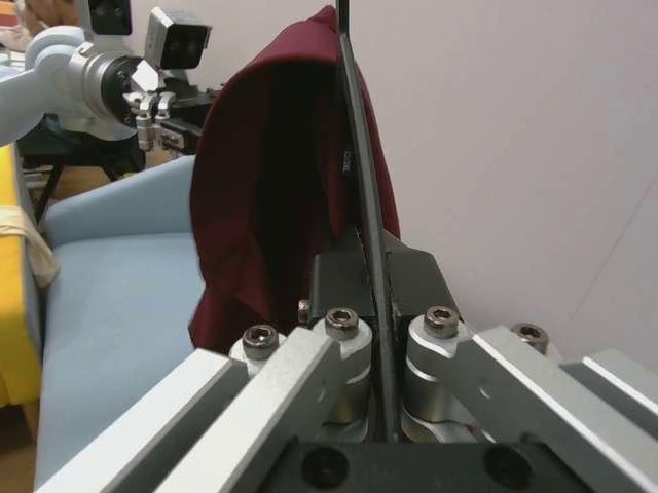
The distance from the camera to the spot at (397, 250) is 16 cm.
